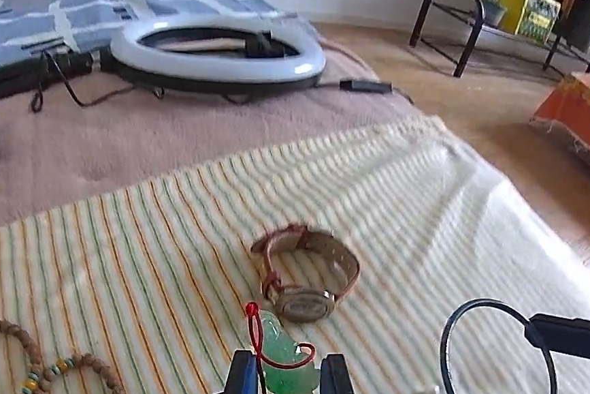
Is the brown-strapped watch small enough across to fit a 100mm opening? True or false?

True.

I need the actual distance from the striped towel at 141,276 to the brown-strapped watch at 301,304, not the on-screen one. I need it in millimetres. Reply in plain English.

93mm or so.

